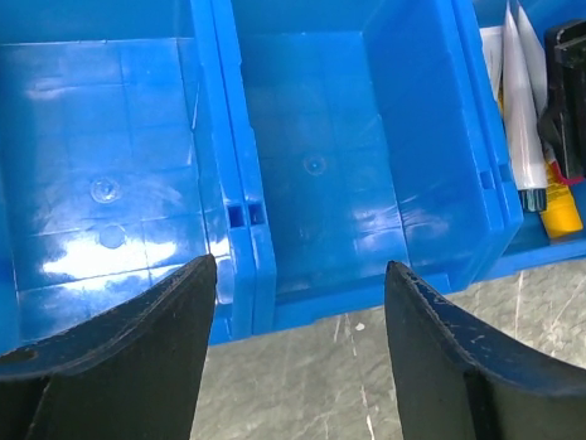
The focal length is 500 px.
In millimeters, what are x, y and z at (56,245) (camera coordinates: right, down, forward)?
(-157, 17, 336)

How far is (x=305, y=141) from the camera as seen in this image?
1.268ft

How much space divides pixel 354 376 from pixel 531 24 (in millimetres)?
325

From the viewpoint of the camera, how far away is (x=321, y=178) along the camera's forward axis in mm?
385

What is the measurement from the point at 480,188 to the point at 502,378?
246mm

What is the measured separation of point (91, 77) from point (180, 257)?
144mm

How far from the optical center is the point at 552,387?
0.06 m

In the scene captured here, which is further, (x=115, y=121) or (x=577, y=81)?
(x=115, y=121)

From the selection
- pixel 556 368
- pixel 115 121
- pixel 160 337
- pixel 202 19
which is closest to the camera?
pixel 556 368

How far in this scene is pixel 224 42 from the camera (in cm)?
26.9

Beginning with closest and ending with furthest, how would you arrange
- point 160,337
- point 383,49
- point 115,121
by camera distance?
point 160,337 < point 115,121 < point 383,49

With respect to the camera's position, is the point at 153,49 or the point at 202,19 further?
the point at 153,49

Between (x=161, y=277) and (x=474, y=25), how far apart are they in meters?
0.27

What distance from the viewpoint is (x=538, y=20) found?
0.42 meters

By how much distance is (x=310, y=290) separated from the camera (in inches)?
14.16

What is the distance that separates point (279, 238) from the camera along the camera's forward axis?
1.213ft

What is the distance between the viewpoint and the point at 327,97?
39.6 cm

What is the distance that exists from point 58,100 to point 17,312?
5.73 inches

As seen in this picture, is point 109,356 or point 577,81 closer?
point 109,356

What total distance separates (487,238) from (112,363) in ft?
0.85

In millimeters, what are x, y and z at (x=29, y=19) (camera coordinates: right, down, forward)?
(-170, -130, 324)

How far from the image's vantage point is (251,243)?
25.4cm

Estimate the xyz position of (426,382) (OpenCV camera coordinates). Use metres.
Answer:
(0.025, 0.030, 0.091)
